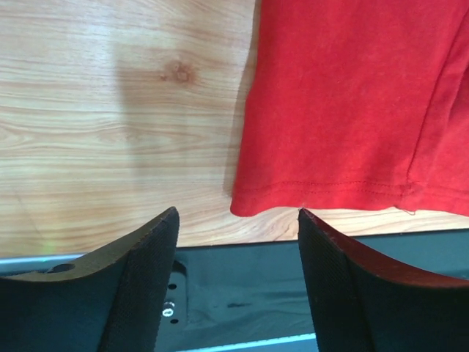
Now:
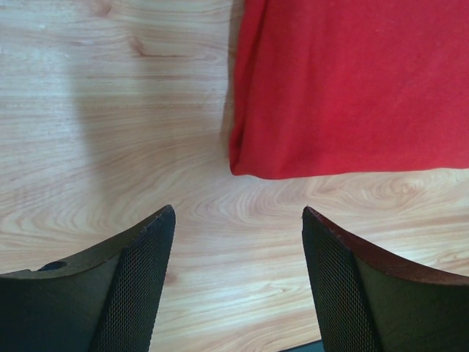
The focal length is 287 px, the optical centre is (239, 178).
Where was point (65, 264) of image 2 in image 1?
on the gripper
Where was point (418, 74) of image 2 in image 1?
out of view
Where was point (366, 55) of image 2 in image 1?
out of view
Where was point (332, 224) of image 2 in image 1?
on the gripper
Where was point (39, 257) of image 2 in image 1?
out of view
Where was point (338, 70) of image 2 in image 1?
out of view
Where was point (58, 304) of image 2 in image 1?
on the gripper
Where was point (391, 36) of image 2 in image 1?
out of view
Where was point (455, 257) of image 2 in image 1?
out of view
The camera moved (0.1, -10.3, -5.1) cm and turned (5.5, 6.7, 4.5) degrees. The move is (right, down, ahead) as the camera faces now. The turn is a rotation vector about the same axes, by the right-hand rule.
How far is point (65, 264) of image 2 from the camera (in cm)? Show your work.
In image 1: it moves with the camera, so can't triangulate
Estimated depth ≈ 7.8 cm
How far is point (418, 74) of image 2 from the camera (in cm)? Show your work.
In image 1: out of view, so can't triangulate
Estimated depth ≈ 17.1 cm
